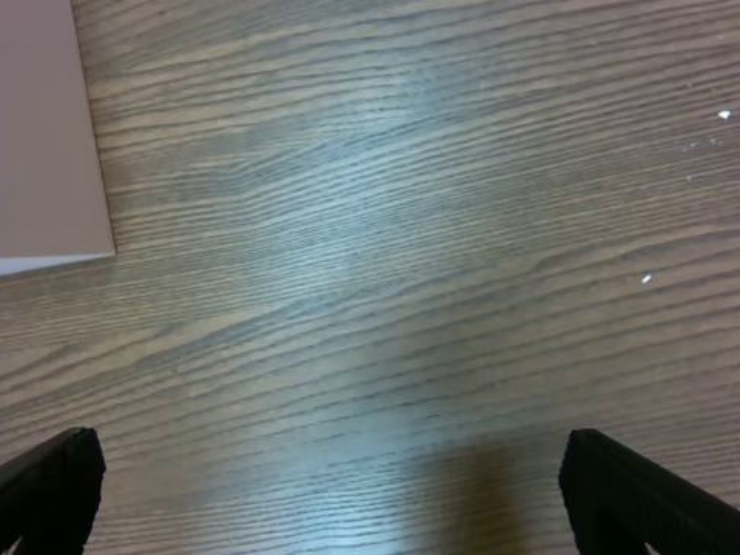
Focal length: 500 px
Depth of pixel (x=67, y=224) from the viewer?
About 257 mm.
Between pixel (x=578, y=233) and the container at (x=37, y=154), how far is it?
About 297 mm.
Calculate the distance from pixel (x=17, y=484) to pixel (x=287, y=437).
About 252 mm.
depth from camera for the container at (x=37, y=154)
About 242 mm.
